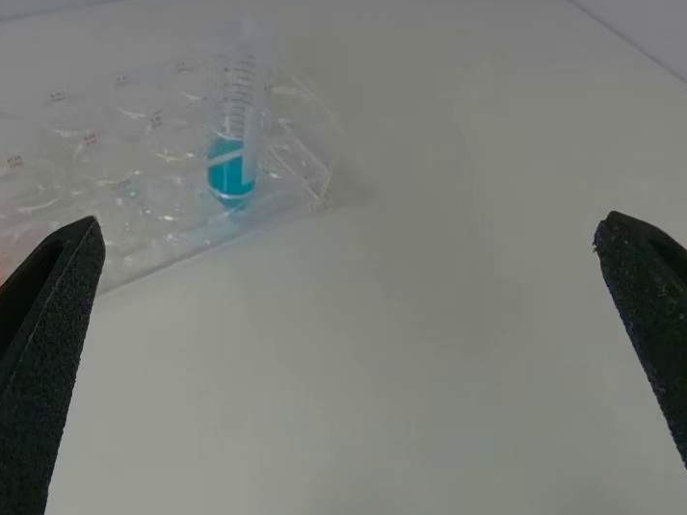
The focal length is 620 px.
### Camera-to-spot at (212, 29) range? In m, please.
Approx. 0.508 m

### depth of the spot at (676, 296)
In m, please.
Approx. 0.097 m

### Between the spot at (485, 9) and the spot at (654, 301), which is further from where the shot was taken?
The spot at (485, 9)

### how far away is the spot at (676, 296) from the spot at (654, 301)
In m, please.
Approx. 0.006 m

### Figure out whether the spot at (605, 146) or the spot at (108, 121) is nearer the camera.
The spot at (108, 121)

